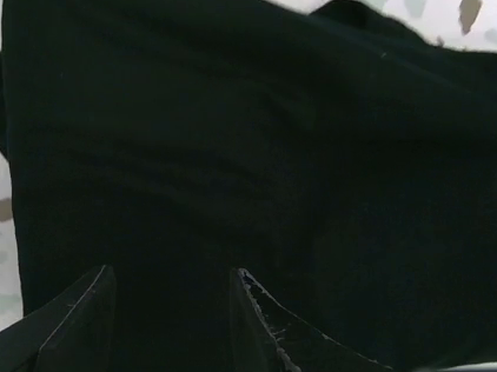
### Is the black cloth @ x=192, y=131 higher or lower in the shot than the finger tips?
Higher.

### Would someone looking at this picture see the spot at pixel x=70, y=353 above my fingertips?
No.

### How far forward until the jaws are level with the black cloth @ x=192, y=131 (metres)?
Roughly 0.071m.

